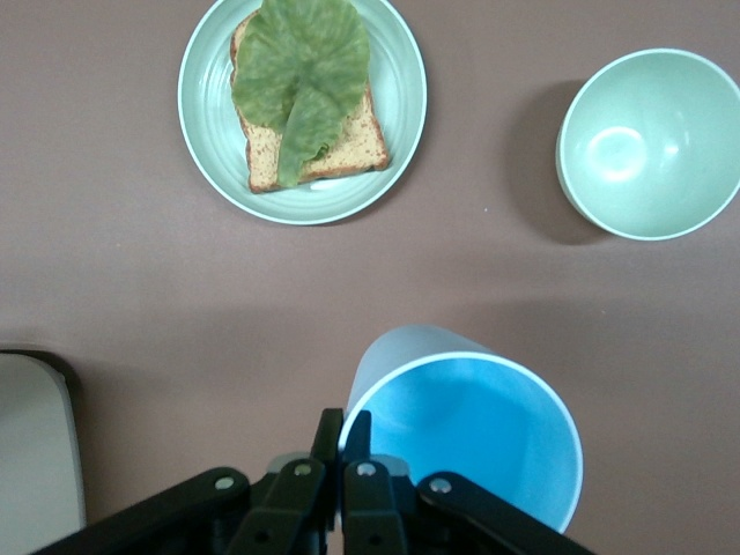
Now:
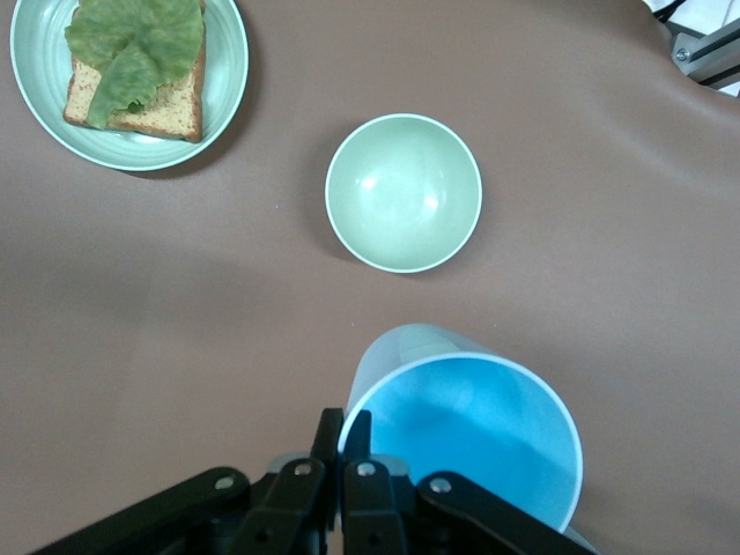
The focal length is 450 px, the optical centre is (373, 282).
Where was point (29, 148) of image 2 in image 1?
[219, 232]
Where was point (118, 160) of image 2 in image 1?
[311, 214]
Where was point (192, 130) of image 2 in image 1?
[383, 156]
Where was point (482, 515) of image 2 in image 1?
on the gripper
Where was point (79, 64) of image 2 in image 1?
[250, 128]
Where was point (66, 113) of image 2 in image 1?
[252, 183]
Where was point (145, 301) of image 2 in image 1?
hidden
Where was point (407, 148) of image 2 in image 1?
[621, 95]
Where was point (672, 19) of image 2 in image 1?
out of view
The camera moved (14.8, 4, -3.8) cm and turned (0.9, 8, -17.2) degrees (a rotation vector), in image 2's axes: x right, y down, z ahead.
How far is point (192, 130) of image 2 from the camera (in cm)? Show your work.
In image 1: (383, 156)
Lens distortion: small
Corrected for the turn = (383, 156) rotated by (-0.9, -8, 17.2) degrees = (357, 163)
Parallax in x = 357 - 192 = 165 px
Pixels from centre = 357 - 373 = -16 px
Depth = (focal length * move right - pixels from centre * move ahead) / parallax = (450 * 14.8 - (-16) * (-3.8)) / 165 = (6660 - 60.8) / 165 = 6599.2 / 165 = 40.0 cm
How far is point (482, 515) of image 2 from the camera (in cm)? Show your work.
In image 1: it moves with the camera, so can't triangulate
Depth ≈ 9.8 cm
